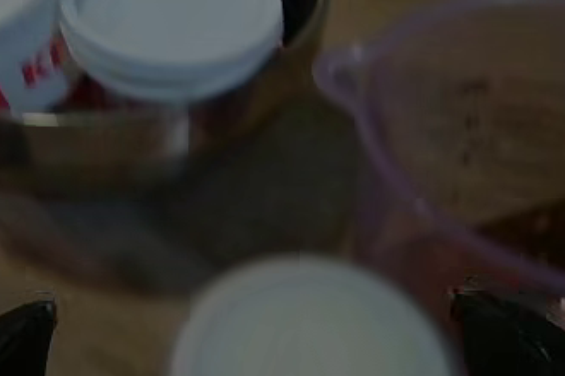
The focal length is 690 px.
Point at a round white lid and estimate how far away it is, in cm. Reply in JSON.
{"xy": [165, 5], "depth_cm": 27.7}
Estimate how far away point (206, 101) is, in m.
0.263
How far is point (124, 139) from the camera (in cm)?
26.9
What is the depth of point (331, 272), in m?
0.126
